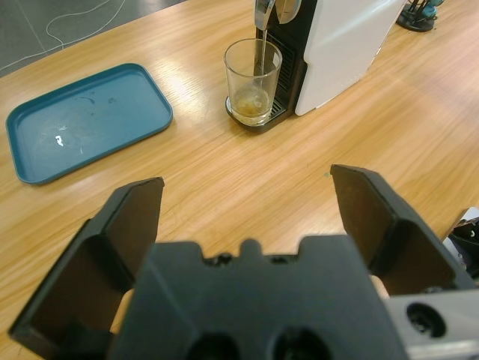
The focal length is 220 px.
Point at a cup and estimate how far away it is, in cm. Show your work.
Pixel: (253, 103)
Edges: (227, 76), (275, 86)
Size in the image = √((275 − 227)² + (86 − 76)²) = 49 px
Physical size ≈ 6.3 cm
Depth = focal length × physical size / size in the image = 220 × 6.3 / 49 = 28.3 cm
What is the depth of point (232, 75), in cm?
27.1
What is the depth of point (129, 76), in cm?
40.2
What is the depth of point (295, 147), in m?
0.356
